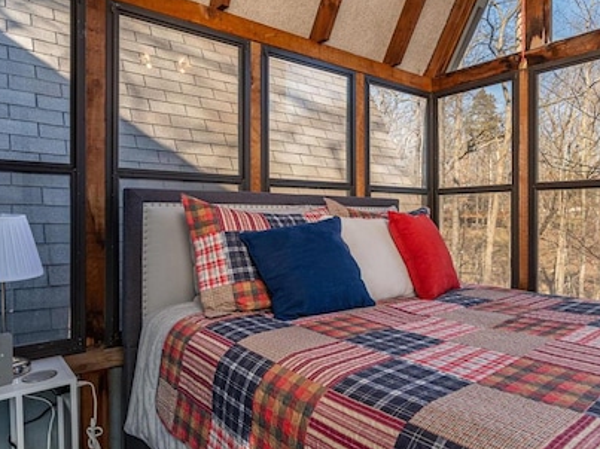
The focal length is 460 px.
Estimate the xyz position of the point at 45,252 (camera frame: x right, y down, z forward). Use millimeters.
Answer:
(-1134, 125, 2231)

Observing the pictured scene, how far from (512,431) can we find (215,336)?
1.05 m

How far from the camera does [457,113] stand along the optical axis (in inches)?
145

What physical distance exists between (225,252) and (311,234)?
0.37 metres

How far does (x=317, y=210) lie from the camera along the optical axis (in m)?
2.61

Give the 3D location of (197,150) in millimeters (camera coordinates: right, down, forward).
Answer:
(-566, -416, 2701)

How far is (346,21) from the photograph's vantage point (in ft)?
10.6

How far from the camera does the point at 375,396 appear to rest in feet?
3.25

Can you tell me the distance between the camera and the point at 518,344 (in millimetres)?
1348

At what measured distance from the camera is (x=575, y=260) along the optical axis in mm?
2950

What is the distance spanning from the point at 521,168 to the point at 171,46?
2.42 meters

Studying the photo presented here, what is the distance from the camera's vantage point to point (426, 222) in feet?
8.33

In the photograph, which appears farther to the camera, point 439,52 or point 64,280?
point 439,52

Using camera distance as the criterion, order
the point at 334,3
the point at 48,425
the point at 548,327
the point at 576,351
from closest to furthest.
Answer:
the point at 576,351
the point at 548,327
the point at 48,425
the point at 334,3

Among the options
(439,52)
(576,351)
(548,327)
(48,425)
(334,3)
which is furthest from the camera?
(439,52)

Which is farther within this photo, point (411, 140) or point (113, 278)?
point (411, 140)

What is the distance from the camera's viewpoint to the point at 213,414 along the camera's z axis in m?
1.41

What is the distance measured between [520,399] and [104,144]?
7.07ft

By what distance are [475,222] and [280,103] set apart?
69.3 inches

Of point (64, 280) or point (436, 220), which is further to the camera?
point (436, 220)

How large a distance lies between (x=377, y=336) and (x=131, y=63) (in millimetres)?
1909

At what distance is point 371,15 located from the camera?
10.8ft

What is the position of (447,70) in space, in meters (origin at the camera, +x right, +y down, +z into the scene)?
(1.25, -1.30, 3.79)
